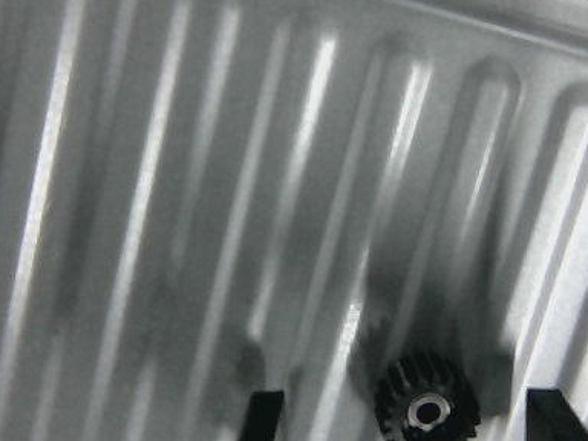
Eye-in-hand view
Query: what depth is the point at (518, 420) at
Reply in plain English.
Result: From the viewpoint of this photo, the point at (518, 420) is 161 millimeters away.
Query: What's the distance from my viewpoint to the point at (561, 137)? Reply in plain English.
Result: The depth of the point at (561, 137) is 146 millimeters.
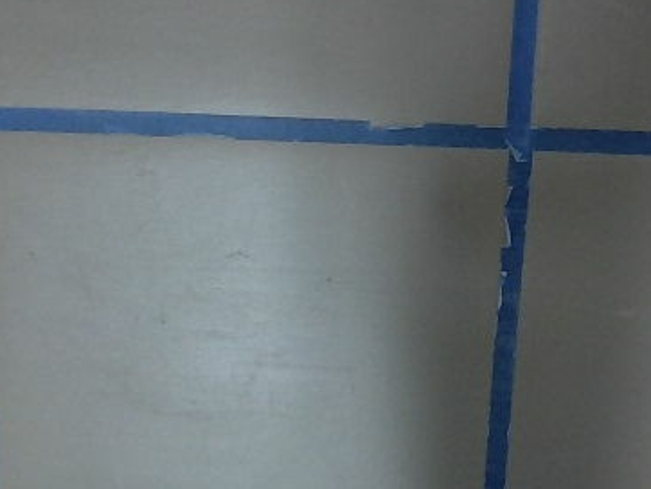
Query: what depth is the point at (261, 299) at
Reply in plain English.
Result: From the viewpoint of this photo, the point at (261, 299) is 371 millimeters away.
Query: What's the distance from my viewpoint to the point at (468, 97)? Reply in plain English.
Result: The depth of the point at (468, 97) is 345 millimeters.
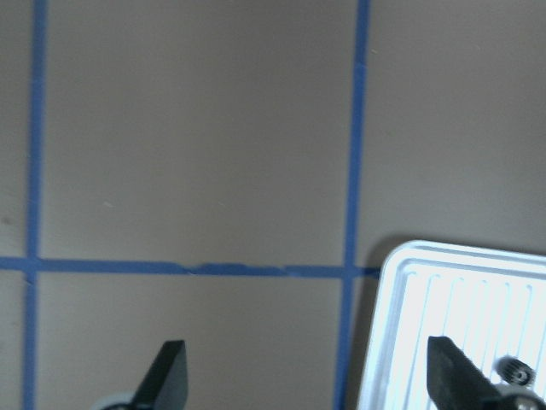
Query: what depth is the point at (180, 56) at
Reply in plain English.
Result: From the viewpoint of this photo, the point at (180, 56) is 293 millimeters away.
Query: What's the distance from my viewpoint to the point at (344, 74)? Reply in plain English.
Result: The depth of the point at (344, 74) is 304 millimeters.
